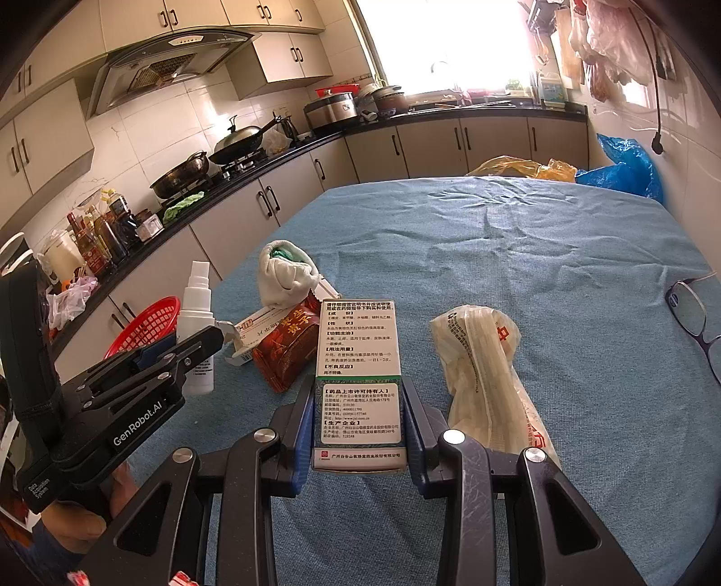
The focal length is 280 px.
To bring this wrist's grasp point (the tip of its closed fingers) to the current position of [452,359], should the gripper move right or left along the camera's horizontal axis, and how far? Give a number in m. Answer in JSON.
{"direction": "right", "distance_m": 0.058}

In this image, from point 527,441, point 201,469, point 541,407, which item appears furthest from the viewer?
point 541,407

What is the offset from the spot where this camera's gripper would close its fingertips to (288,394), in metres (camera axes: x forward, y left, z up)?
(0.065, 0.051, -0.025)

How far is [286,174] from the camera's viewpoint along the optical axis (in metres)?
1.180

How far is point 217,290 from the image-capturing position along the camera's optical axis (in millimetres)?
358

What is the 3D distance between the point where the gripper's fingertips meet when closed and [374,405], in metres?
0.030

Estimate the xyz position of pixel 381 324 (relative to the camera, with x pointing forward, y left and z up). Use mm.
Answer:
(121, -12, -6)

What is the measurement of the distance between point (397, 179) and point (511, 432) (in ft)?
5.529

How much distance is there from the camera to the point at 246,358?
0.225m

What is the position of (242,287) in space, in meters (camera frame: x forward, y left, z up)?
(0.341, 0.148, 0.031)

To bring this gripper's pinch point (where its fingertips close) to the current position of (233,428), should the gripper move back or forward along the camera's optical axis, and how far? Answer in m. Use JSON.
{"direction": "forward", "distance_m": 0.052}

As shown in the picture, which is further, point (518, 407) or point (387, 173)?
point (387, 173)

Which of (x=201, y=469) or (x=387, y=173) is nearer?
(x=201, y=469)

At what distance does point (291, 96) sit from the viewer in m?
1.658

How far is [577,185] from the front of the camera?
1.060 feet

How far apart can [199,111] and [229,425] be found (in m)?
1.796

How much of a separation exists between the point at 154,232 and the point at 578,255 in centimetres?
110.2

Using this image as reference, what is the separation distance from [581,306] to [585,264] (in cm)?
6.3

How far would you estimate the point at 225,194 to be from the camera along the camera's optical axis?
93.9cm

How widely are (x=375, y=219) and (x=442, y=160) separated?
1263 mm

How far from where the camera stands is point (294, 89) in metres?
1.650

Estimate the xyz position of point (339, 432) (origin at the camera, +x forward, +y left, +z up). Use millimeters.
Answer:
(94, 6, -44)

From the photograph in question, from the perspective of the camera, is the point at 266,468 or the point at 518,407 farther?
the point at 518,407

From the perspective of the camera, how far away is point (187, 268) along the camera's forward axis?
0.860 m

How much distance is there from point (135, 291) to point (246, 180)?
63.4cm

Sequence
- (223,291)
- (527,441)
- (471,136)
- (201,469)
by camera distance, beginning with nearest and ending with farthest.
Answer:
(201,469) → (527,441) → (223,291) → (471,136)

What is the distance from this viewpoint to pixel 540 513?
42 millimetres
